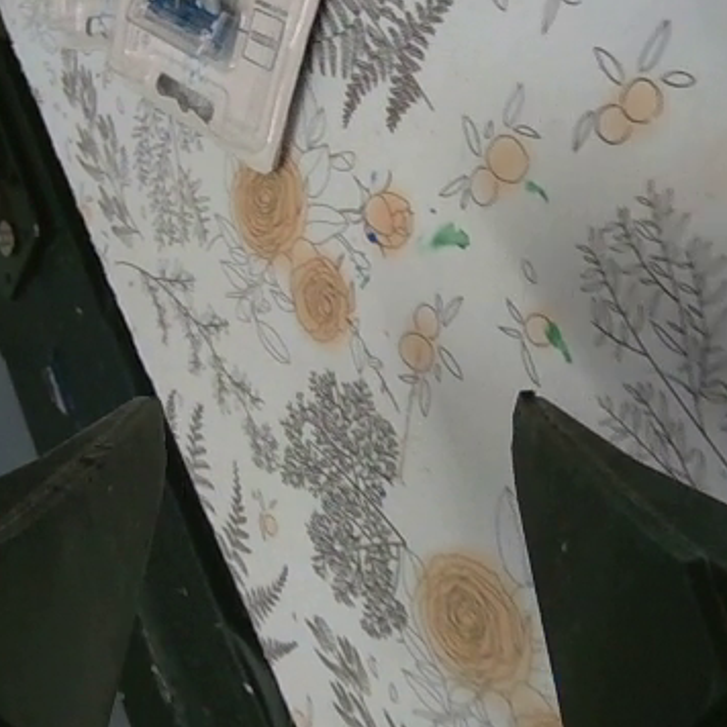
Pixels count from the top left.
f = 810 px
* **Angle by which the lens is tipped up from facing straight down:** 47 degrees
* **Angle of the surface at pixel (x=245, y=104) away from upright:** 85 degrees
